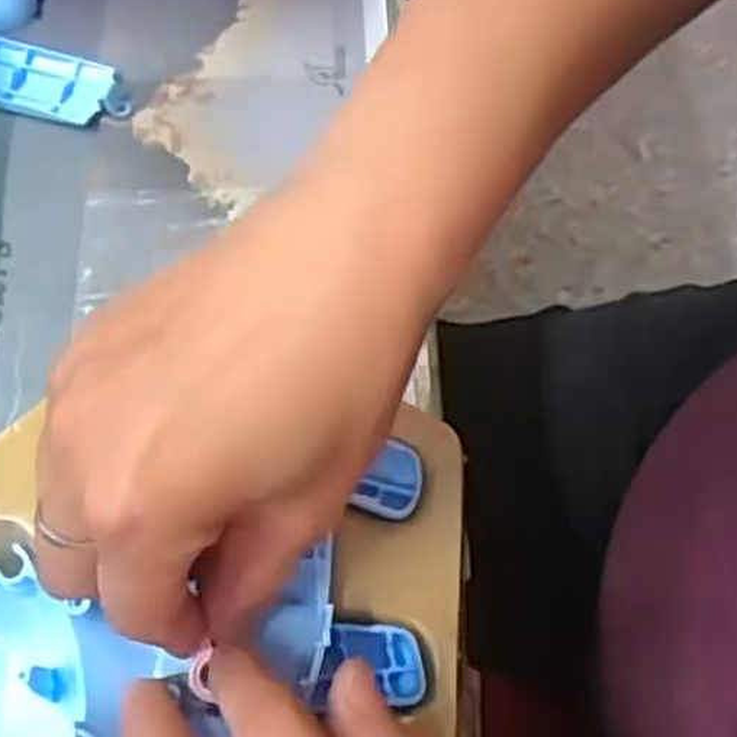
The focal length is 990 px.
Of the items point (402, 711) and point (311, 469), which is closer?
point (311, 469)

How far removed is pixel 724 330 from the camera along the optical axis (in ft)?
1.672

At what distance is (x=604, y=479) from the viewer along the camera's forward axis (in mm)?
477

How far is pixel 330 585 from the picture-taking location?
0.944ft

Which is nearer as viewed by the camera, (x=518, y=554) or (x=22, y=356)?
(x=22, y=356)

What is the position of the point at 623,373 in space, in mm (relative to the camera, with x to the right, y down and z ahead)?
(121, 1, 504)

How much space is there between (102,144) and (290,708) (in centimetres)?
24.0

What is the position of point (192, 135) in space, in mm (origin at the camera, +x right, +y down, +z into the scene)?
(-71, -93, 384)

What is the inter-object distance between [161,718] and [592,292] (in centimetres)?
100.2

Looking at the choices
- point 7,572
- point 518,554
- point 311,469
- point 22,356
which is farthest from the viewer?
point 518,554

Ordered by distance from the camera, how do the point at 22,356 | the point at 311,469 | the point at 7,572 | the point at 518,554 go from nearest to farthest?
the point at 311,469 → the point at 7,572 → the point at 22,356 → the point at 518,554

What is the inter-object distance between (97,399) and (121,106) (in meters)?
0.211

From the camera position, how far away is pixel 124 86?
386 mm

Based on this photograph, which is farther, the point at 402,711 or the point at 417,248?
the point at 402,711

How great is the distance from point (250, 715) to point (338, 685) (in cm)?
2.5

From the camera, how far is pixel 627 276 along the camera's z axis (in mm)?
1199

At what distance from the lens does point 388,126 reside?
227 mm

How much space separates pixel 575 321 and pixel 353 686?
313mm

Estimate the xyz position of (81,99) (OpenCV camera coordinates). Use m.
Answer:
(-0.115, -0.108, 0.380)

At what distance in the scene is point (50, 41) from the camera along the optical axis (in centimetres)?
39.7

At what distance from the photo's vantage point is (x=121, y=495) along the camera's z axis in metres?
0.201

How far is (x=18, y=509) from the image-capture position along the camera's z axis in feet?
0.878
